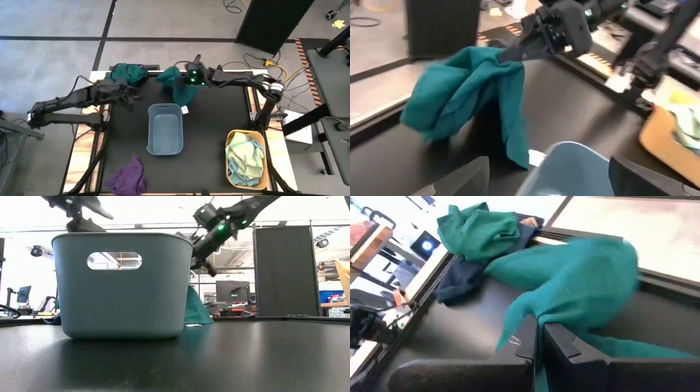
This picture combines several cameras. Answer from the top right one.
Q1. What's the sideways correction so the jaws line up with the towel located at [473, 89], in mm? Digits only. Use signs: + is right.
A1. -95

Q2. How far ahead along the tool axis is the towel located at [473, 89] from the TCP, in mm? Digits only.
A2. 235

